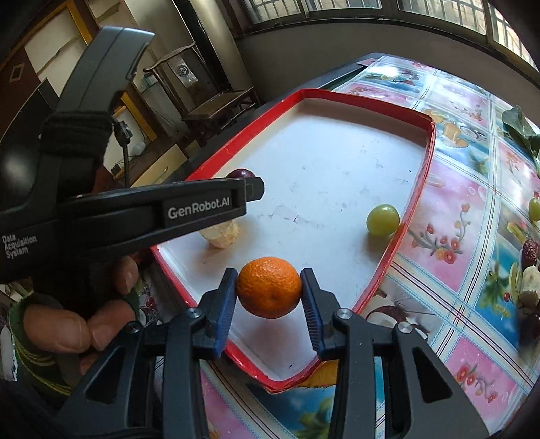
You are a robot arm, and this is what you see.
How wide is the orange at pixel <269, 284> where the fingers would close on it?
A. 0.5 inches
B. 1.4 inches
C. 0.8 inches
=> B. 1.4 inches
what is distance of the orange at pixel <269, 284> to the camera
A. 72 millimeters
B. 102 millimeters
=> B. 102 millimeters
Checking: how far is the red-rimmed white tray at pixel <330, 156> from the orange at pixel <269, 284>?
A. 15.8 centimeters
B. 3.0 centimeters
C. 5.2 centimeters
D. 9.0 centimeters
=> A. 15.8 centimeters
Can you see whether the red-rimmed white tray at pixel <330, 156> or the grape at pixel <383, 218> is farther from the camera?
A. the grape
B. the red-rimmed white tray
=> B. the red-rimmed white tray
